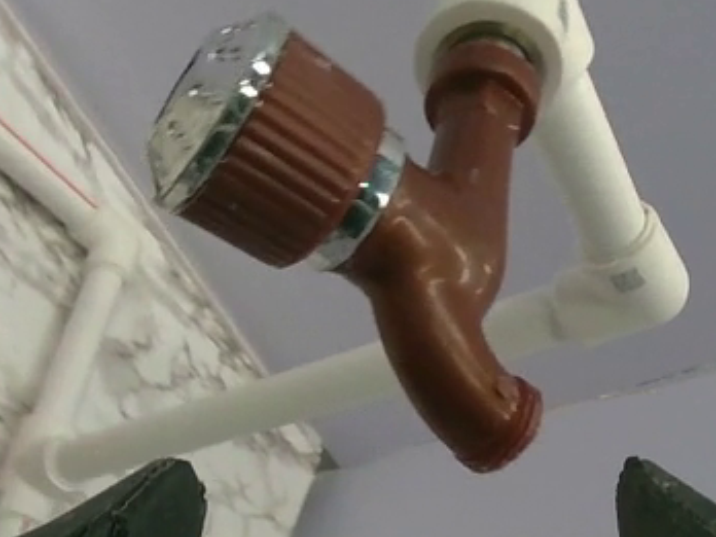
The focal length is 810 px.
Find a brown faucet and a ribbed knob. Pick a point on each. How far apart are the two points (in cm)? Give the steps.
Brown faucet: pixel (287, 188), depth ≈ 12.8 cm
Ribbed knob: pixel (268, 134), depth ≈ 12.3 cm
Gap in the image plane ≈ 0.7 cm
Depth gap = 12.8 − 12.3 = 0.5 cm
Total distance = √(gap in the image plane² + depth gap²) = √(0.7² + 0.5²) = 0.9 cm
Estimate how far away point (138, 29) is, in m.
0.57
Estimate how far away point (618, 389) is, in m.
0.70
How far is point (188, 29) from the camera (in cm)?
56.7
